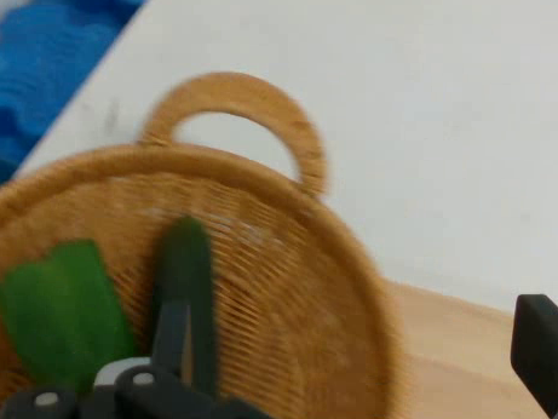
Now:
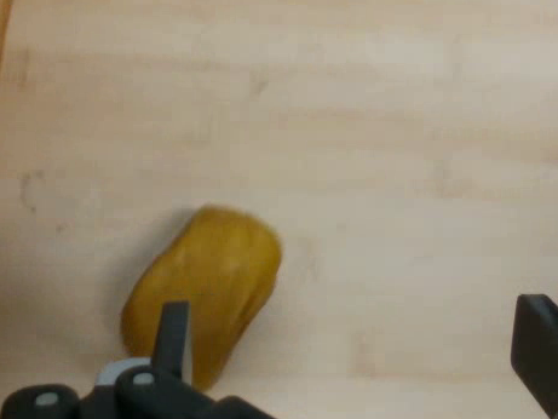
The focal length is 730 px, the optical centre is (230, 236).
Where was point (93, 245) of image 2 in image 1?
out of view
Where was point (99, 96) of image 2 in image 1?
out of view
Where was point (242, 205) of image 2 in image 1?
out of view
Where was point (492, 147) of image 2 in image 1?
out of view
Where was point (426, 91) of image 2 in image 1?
out of view
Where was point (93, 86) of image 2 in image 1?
out of view
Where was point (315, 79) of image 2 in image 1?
out of view
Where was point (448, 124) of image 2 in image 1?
out of view
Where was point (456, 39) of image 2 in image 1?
out of view
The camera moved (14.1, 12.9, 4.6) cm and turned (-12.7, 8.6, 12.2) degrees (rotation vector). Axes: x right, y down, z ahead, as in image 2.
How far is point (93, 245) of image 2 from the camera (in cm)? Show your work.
Match in image 1: out of view, so can't triangulate
Depth by eye ≈ 35.1 cm
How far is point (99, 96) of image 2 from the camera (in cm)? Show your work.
Match in image 1: out of view, so can't triangulate
Depth by eye ≈ 37.1 cm
